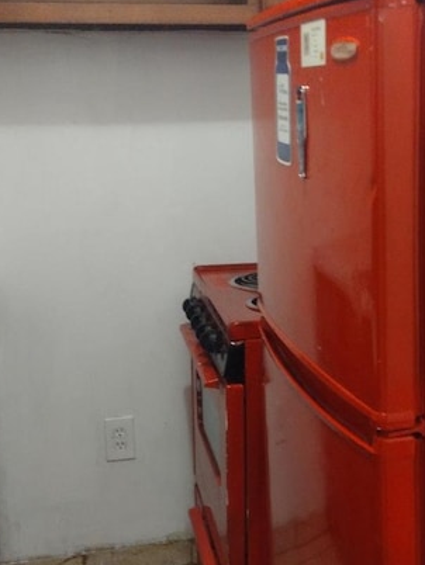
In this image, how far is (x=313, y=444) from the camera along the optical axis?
1.22 metres

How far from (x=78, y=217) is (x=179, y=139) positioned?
359 millimetres

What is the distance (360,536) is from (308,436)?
0.61 ft

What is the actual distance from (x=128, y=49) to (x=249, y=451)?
123 cm

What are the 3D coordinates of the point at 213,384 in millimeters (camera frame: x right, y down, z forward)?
(2, 216, 1951)

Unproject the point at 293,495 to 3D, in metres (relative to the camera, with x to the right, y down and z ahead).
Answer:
(0.12, 0.32, 1.36)

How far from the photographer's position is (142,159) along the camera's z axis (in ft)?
8.62

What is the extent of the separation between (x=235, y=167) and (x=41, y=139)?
1.79 ft

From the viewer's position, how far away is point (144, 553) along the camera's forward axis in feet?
9.17

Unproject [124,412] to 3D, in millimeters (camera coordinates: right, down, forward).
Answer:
(-258, 386, 2752)

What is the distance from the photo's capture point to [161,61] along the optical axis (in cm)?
259

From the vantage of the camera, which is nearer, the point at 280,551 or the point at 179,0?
the point at 280,551

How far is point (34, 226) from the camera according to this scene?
2616mm

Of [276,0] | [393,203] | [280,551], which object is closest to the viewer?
[393,203]

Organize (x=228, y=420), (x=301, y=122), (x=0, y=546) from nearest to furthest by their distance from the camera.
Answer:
1. (x=301, y=122)
2. (x=228, y=420)
3. (x=0, y=546)

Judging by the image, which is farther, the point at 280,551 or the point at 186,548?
the point at 186,548

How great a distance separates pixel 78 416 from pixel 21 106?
898 millimetres

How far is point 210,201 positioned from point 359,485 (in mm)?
1683

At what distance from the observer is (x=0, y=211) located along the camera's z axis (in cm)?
259

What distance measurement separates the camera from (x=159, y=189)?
2.65 meters

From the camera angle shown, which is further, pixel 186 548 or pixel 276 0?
pixel 186 548

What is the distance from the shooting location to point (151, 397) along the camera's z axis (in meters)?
2.75

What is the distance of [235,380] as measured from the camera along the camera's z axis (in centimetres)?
188
